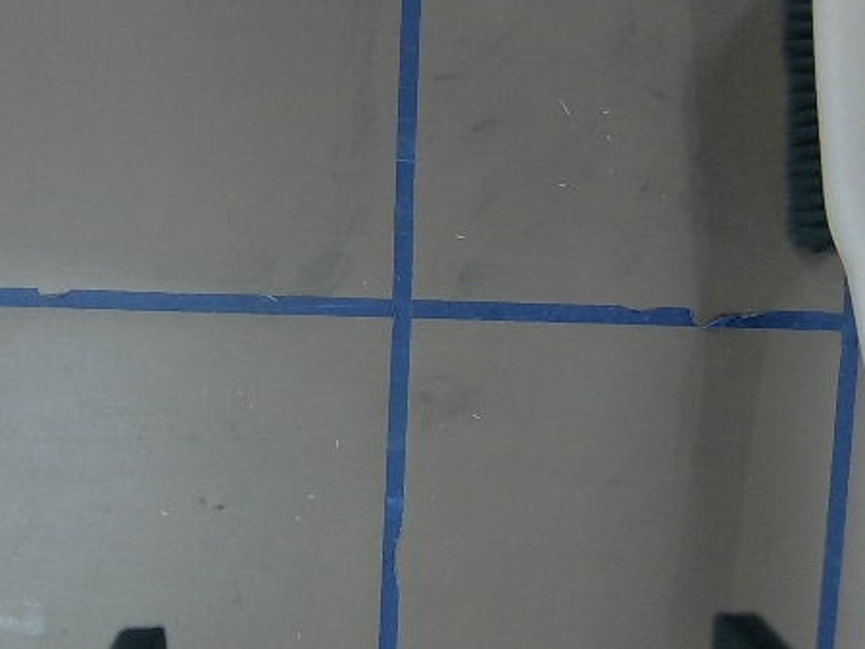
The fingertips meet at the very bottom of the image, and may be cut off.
My fingers need to get to the brush handle at x=856, y=0. Left or right, up or down, forward or back, by how much each in inches? A rough figure will do. right: 8, then up: 7, then forward: 10
